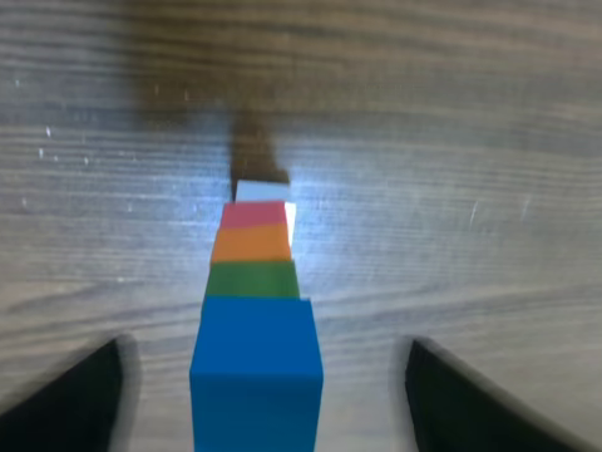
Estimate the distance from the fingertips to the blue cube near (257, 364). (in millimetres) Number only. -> 14
